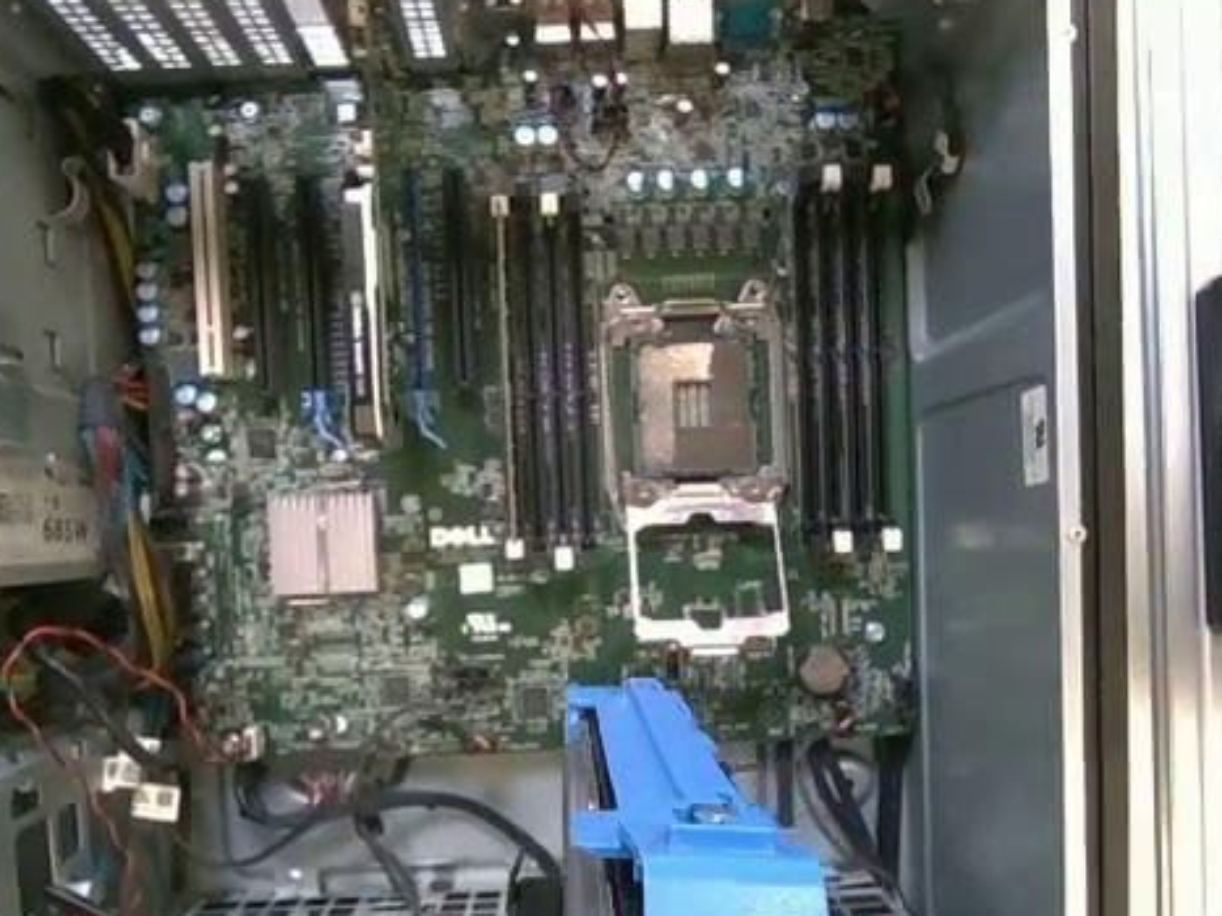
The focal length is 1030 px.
[request] How far does the camera sit from the motherboard near (524, 352)?
[reply] about 429mm
[request] how wide would u say the motherboard near (524, 352) is
[reply] about 311mm
